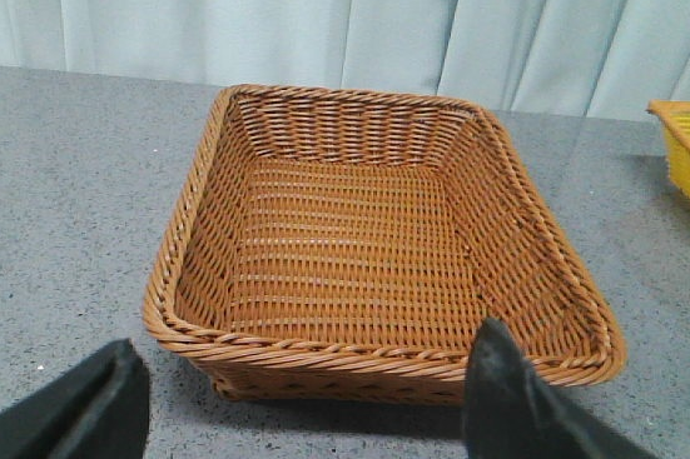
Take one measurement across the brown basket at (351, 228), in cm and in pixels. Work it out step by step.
Real size ≈ 24.4 cm
Edge pixels: (163, 240), (571, 249)
Size in the image = √((571 − 163)² + (249 − 240)²) = 408 px
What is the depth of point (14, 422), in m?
0.079
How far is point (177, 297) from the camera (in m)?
0.315
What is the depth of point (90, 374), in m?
0.092
